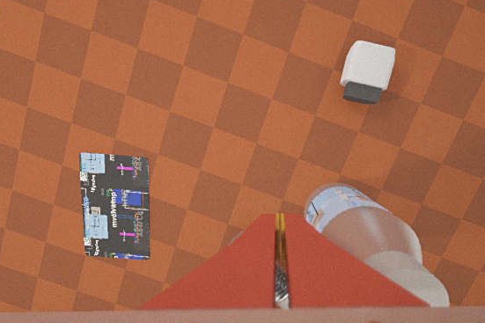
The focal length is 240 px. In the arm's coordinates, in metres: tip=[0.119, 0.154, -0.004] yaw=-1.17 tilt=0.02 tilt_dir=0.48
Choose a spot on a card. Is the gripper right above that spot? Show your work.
Card: at (115, 205)
Spot straight below the gripper: (279, 193)
Error right in the image ≈ -0.131 m
Error up in the image ≈ -0.006 m
Image right, in the arm's axes = (cos(yaw), sin(yaw)) = (cos(-1.17), sin(-1.17)) = (0.390, -0.921)
Image up, in the arm's axes = (-sin(yaw), cos(yaw)) = (0.921, 0.390)
Move = error right * image right + error up * image up = -0.131 * (0.390, -0.921) + (-0.006) * (0.921, 0.390) = (-0.057, 0.118) m
Goal = tip + move = (0.119, 0.154) + (-0.057, 0.118) = (0.062, 0.272) m
Distance to move = sqrt((-0.057)^2 + 0.118^2) = 0.131 m
Lined up (within 0.02 m)? 0.131 >= 0.02, so no
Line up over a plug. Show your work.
Plug: at (367, 72)
Spot straight below the gripper: (279, 193)
Error right in the image ≈ 0.059 m
Error up in the image ≈ 0.083 m
Image right, in the arm's axes = (cos(yaw), sin(yaw)) = (cos(-1.17), sin(-1.17)) = (0.390, -0.921)
Image up, in the arm's axes = (-sin(yaw), cos(yaw)) = (0.921, 0.390)
Move = error right * image right + error up * image up = 0.059 * (0.390, -0.921) + 0.083 * (0.921, 0.390) = (0.099, -0.022) m
Goal = tip + move = (0.119, 0.154) + (0.099, -0.022) = (0.218, 0.132) m
Distance to move = sqrt(0.099^2 + (-0.022)^2) = 0.101 m
Already lined up (within 0.02 m)? 0.101 >= 0.02, so no
